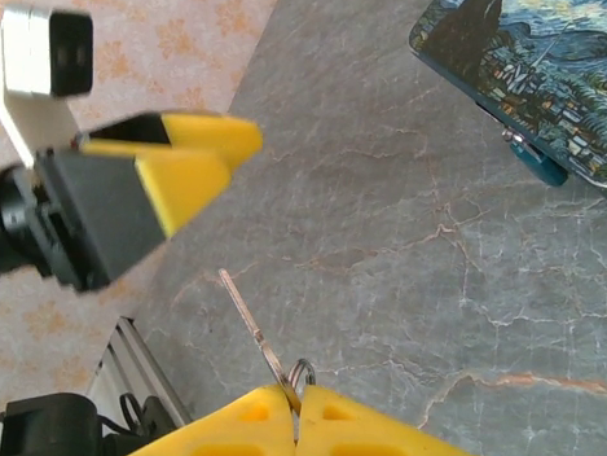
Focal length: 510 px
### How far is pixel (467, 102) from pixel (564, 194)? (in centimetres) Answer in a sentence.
Measured point to point, pixel (467, 102) and pixel (564, 194) are 10.7 centimetres apart.

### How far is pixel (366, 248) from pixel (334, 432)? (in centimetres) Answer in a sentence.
Measured point to point, pixel (366, 248) and pixel (334, 432) are 30.5 centimetres apart.

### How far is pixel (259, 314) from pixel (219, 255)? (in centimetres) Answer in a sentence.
Measured point to point, pixel (259, 314) and pixel (219, 255) are 12.4 centimetres apart.

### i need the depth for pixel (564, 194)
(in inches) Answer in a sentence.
From the lens, pixel (564, 194) is about 10.5 inches away.

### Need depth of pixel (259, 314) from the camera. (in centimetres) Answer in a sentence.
Relative to the camera, pixel (259, 314) sits at a depth of 45.6 centimetres.

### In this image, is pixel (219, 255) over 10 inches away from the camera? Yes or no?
Yes.

